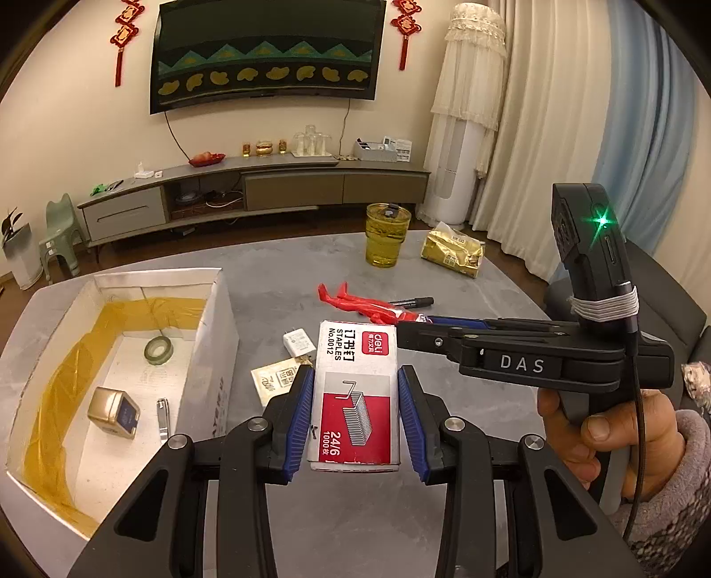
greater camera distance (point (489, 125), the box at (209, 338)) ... Point (489, 125)
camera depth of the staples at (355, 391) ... 11.3 cm
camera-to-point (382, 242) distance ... 51.4 cm
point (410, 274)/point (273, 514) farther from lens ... Point (410, 274)
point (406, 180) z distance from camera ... 162.1 cm
